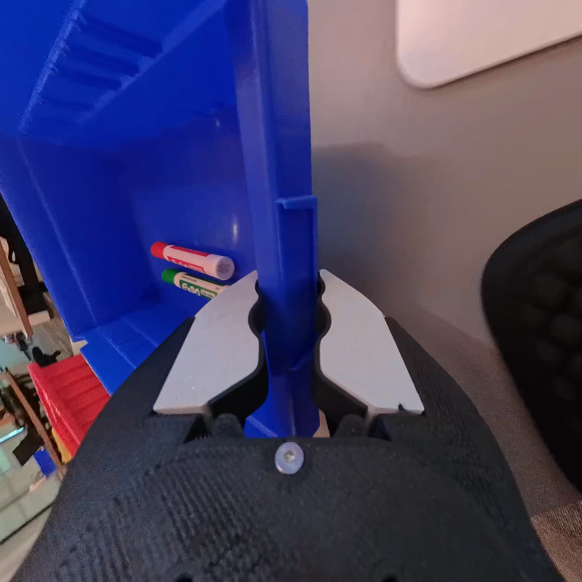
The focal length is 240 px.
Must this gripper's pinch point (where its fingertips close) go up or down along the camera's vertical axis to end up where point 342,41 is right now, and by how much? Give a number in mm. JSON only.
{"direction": "up", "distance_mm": 141}

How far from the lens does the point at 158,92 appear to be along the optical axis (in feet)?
0.46

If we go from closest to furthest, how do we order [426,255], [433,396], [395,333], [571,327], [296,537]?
1. [296,537]
2. [433,396]
3. [395,333]
4. [571,327]
5. [426,255]

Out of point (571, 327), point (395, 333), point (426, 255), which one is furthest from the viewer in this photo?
point (426, 255)

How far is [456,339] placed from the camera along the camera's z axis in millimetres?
164

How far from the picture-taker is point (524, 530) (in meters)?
0.04

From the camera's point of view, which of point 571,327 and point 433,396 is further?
point 571,327

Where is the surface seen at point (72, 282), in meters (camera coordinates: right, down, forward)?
(-0.236, -0.009, 0.263)

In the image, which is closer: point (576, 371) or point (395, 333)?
point (395, 333)

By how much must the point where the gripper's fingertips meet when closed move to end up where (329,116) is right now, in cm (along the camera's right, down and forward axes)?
(2.6, -10.8, 1.9)

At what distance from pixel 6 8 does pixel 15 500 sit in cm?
703.8

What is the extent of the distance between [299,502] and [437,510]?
0.96 inches

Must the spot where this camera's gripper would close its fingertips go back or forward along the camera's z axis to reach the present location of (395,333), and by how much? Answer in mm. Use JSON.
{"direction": "back", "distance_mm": 57}

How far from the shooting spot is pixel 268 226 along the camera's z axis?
100 mm

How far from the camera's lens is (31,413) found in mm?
2137

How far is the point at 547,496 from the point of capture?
0.16 m

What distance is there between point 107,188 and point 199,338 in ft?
0.90

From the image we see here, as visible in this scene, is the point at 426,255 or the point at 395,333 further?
the point at 426,255

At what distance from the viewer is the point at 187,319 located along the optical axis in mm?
92

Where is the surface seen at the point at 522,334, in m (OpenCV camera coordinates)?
(0.123, 0.023, 0.130)

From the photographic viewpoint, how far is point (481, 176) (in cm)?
13.2

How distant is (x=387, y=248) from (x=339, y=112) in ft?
0.31

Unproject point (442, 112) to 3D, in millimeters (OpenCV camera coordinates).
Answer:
(82, -97, 132)

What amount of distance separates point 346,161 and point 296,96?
0.09m

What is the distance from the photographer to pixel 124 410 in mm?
62

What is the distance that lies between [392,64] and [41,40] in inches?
6.57

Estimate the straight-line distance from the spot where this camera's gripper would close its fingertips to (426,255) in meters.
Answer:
0.09
